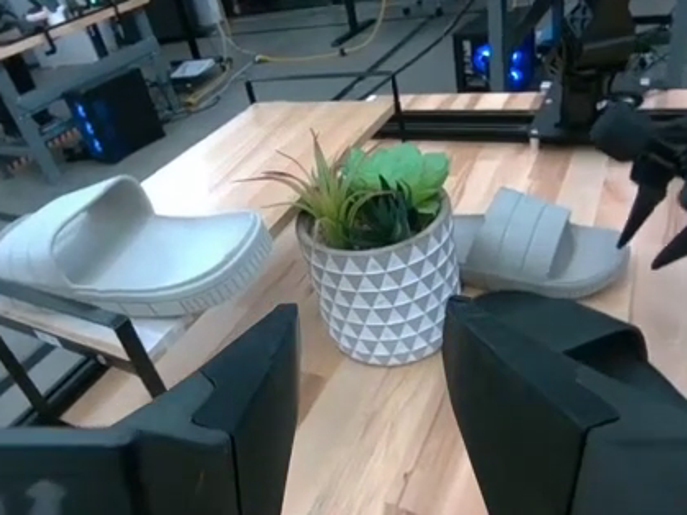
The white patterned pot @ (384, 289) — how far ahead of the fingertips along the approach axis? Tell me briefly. Around 28.3 cm forward.
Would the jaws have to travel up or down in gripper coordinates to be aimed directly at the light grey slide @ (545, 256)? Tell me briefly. It's down.
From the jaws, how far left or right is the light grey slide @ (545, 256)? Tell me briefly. It comes to 19.5 cm to the right.
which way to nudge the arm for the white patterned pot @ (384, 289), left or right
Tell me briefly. I'd say right.
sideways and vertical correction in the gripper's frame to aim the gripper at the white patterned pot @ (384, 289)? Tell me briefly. You'd move 4.1 cm to the right and 13.1 cm down.
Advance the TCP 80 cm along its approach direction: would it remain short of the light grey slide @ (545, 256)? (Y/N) N
